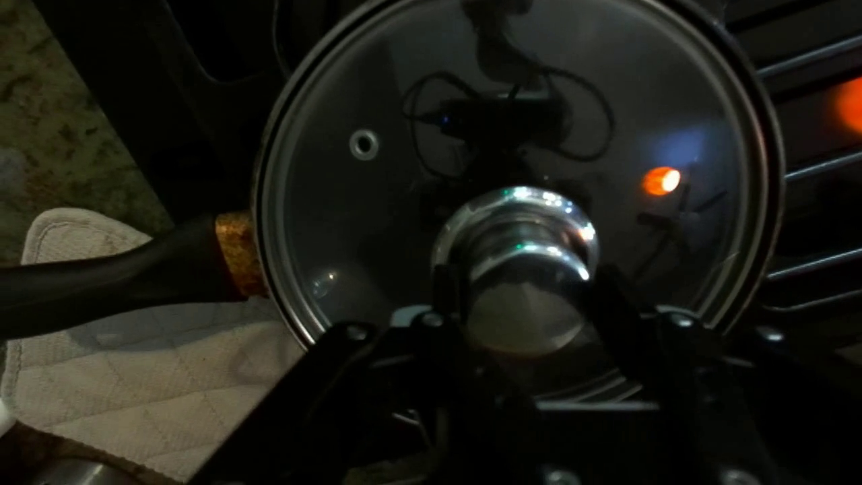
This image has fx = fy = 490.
Which direction should the orange glint be nudged, left or right, to bring it sideways toward the rusty gold collar in the picture? -> left
Would shifting the orange glint to the right, in the camera's view, reduce its clearance from the rusty gold collar? -> no
